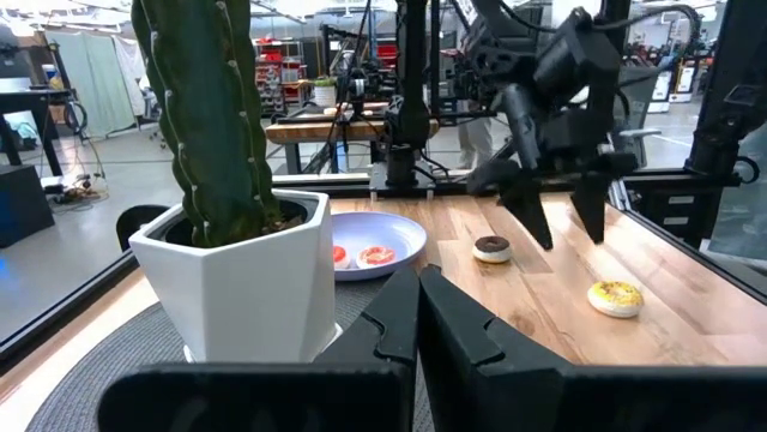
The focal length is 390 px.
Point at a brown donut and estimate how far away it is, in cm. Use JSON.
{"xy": [491, 250], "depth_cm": 48.8}
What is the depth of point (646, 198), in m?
0.765
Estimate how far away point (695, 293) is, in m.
0.411
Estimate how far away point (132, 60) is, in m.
4.135
